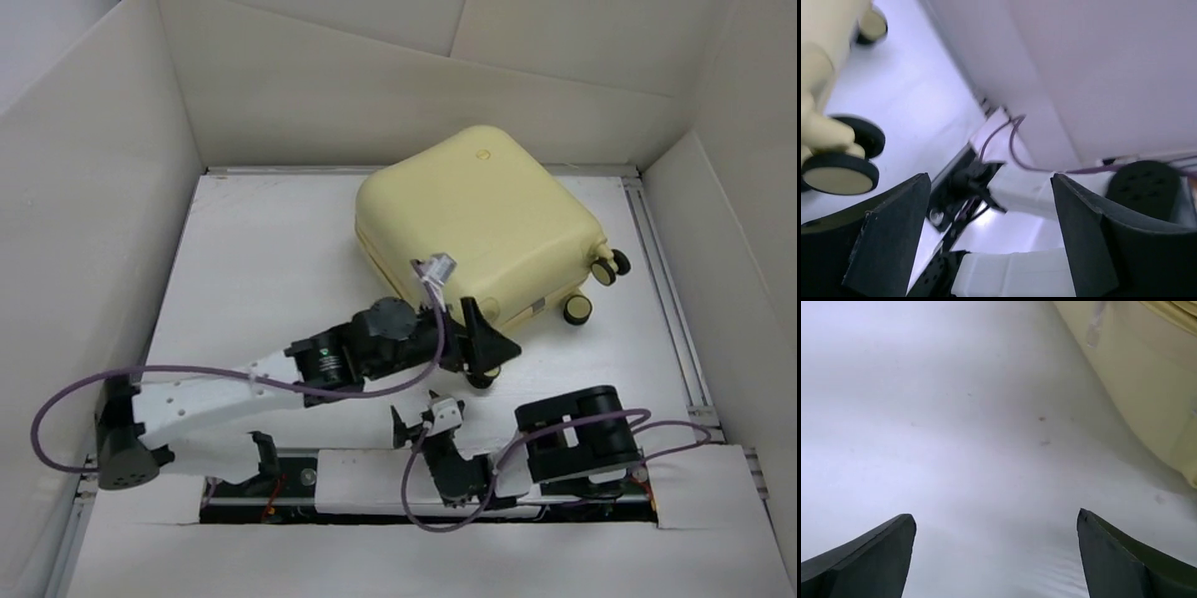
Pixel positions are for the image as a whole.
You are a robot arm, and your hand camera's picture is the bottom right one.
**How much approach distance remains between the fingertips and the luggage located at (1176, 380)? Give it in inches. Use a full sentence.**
Looking down the gripper's axis, the fingertips are behind the luggage located at (1176, 380) by 2.7 in.

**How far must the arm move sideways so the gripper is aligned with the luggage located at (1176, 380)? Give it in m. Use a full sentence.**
Compared with the fingertips, the luggage located at (1176, 380) sits off to the side by 0.093 m right.

